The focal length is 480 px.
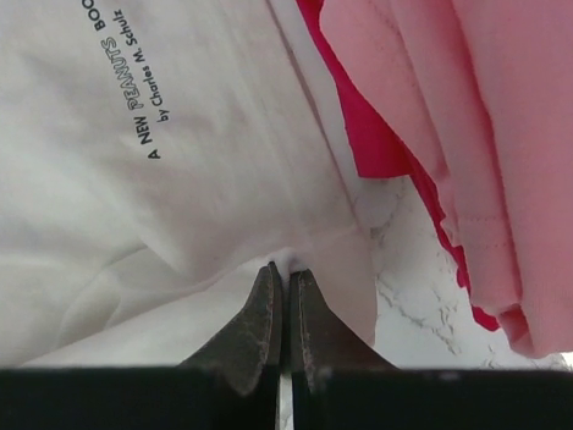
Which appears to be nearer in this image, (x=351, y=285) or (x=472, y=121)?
(x=472, y=121)

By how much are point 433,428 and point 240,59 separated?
0.200 meters

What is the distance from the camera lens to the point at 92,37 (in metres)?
0.228

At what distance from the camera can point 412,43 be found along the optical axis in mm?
127

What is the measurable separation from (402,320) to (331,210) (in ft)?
0.198

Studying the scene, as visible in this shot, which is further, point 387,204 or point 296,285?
point 387,204

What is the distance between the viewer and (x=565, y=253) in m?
0.108

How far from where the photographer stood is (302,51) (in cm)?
20.4

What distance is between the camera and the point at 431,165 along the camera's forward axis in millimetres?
148

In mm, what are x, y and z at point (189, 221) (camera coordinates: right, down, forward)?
(-46, 3, 230)

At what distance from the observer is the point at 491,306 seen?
4.81 inches

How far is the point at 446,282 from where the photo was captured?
208 mm

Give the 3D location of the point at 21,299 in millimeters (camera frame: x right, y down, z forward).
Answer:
(-151, 49, 274)

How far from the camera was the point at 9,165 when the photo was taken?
0.257 metres

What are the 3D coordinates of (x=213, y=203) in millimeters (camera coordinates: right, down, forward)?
(-35, -6, 228)

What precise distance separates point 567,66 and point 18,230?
26.6 centimetres

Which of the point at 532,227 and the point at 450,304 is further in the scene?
the point at 450,304

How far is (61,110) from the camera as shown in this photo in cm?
23.8

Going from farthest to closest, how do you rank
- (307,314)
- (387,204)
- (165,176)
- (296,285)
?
(165,176)
(387,204)
(296,285)
(307,314)

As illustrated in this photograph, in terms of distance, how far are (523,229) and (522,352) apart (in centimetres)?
4.1

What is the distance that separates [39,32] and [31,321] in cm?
15.8

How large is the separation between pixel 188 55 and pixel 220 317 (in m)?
0.122

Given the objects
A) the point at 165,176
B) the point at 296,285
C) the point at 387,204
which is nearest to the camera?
the point at 296,285
